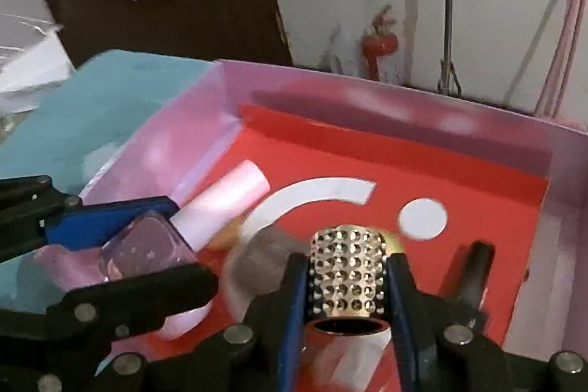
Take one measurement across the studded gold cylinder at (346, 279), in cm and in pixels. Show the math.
Actual size ≈ 2.3 cm
Edges: (308, 279), (385, 280)
Apparent size = sqrt((385 - 308)^2 + (280 - 279)^2) = 77 px
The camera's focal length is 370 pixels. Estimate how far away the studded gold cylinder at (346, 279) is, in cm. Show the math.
Depth = focal length * actual size / apparent size = 370 * 2.3 / 77 = 11.1 cm
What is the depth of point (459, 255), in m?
0.227
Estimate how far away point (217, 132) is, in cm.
31.9
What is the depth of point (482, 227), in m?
0.235
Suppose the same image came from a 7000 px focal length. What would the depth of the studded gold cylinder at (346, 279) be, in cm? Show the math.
Depth = focal length * actual size / apparent size = 7000 * 2.3 / 77 = 209.1 cm
